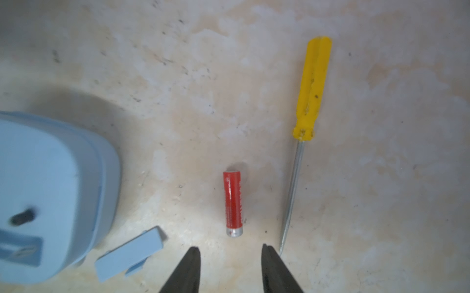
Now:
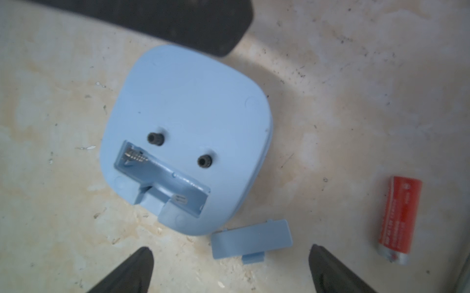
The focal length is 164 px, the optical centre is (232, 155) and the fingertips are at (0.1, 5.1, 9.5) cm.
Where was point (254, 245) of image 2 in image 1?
[132, 258]
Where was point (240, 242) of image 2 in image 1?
[120, 260]
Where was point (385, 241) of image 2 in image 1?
[226, 223]
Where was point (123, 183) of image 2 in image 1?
out of view
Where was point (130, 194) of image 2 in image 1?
out of view
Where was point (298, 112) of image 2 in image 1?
[143, 134]
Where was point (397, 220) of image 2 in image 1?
[227, 205]
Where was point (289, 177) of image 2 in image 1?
[151, 192]
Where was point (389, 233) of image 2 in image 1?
[226, 216]
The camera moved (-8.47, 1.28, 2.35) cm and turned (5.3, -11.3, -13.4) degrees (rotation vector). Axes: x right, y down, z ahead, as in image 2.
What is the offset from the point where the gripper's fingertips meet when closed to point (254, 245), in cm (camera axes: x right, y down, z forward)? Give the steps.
Same point in image 1: (132, 258)
Lens distortion: small
Without the rotation = (132, 258) rotated by (-5.3, 11.3, 13.4) degrees = (147, 246)
Parallax in x = 147 - 254 = -107 px
Pixels from centre = 147 - 232 = -85 px
Depth = (focal length * move right - pixels from centre * move ahead) / parallax = (164 * (-8.47) - (-85) * 2.35) / (-107) = (-1389.08 - (-199.75)) / (-107) = -1189.33 / (-107) = 11.1 cm
Right of the camera: about 1.5 cm
Down from the camera: about 5.7 cm
Offset = (right, down, depth) - fingertips = (1.5, 5.7, 11.1) - (0.1, 5.1, 9.5) = (1.4, 0.6, 1.6) cm
Is that point where the fingertips would close? maybe
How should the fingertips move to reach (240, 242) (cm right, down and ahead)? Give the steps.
Same point in image 1: (120, 260)
Lens distortion: small
Without the rotation = (120, 260) rotated by (-5.3, 11.3, 13.4) degrees = (137, 244)
Parallax in x = 137 - 240 = -103 px
Pixels from centre = 137 - 232 = -95 px
Depth = (focal length * move right - pixels from centre * move ahead) / parallax = (164 * (-8.47) - (-95) * 2.35) / (-103) = (-1389.08 - (-223.25)) / (-103) = -1165.83 / (-103) = 11.3 cm
Right of the camera: about 0.6 cm
Down from the camera: about 5.7 cm
Offset = (right, down, depth) - fingertips = (0.6, 5.7, 11.3) - (0.1, 5.1, 9.5) = (0.5, 0.6, 1.8) cm
Is that point where the fingertips would close? maybe
